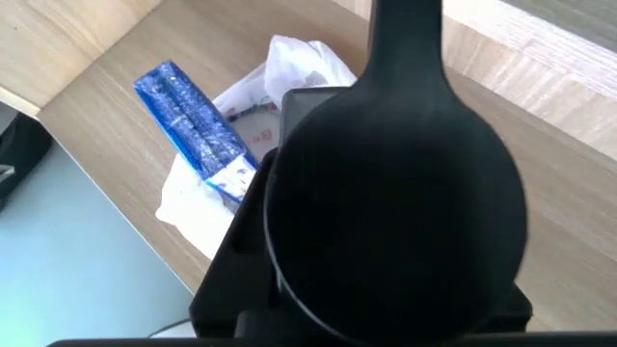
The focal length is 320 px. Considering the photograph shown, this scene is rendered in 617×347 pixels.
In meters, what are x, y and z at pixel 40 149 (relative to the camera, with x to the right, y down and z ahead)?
(-1.249, -0.097, 1.459)

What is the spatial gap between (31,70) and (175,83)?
367mm

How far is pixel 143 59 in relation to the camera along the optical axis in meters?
0.556

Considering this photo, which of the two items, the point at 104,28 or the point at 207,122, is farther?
the point at 104,28

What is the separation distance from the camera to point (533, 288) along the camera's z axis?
0.377 meters

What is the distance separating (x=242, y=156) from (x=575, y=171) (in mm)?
435

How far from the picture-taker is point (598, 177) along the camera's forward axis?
40.8 cm

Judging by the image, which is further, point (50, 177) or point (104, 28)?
point (50, 177)

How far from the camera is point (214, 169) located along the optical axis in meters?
0.290

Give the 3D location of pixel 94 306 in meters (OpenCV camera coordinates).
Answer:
(-0.834, 0.540, 1.225)

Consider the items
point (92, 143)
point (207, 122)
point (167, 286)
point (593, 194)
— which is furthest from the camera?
point (167, 286)

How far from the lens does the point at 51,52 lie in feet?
1.674

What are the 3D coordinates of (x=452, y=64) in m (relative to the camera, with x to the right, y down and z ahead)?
(0.212, -0.155, 0.451)

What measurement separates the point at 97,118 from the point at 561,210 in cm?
71.1

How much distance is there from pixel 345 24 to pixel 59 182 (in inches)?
59.47

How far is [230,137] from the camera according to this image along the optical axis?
301 millimetres

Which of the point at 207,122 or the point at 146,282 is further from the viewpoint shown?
the point at 146,282

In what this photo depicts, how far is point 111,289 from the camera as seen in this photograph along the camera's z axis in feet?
4.015

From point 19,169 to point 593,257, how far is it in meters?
1.971

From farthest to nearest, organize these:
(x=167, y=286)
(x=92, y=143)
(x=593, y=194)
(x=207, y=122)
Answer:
(x=167, y=286)
(x=92, y=143)
(x=593, y=194)
(x=207, y=122)

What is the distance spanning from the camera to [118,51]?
56.9 centimetres

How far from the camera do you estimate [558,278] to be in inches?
14.88

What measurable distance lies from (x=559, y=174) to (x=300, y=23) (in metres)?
0.458
